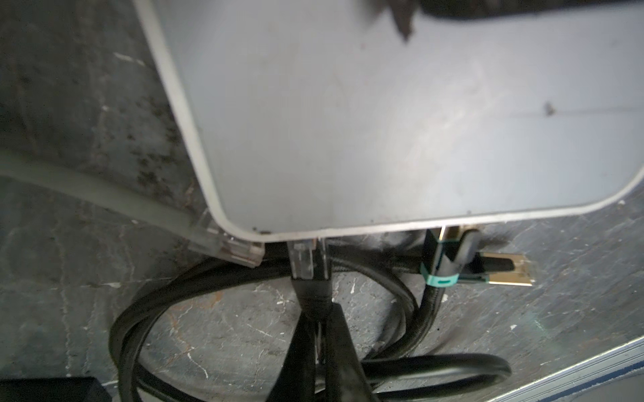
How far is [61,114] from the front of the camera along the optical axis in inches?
2.29

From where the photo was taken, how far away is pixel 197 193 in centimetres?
7.4

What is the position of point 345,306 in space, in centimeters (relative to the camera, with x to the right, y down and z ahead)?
(1.3, 5.5, 11.6)

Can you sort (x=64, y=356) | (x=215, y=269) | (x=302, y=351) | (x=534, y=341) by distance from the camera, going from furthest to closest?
1. (x=534, y=341)
2. (x=64, y=356)
3. (x=215, y=269)
4. (x=302, y=351)

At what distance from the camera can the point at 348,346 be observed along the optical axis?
69mm

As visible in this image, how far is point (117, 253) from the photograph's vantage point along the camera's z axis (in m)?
0.084

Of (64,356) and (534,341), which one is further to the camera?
(534,341)

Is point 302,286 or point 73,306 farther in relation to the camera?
point 73,306

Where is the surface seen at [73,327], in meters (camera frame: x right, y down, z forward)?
(-0.114, 0.059, 0.104)

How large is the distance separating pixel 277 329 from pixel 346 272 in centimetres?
5.3

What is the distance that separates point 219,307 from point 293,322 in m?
0.038

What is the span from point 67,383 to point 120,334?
70mm

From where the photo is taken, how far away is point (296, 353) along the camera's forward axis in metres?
0.066

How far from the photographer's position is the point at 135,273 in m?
0.090

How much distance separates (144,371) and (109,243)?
9.2cm

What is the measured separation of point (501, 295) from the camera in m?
0.125

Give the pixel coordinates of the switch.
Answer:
(384, 121)

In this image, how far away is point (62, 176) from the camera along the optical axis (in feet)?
0.218
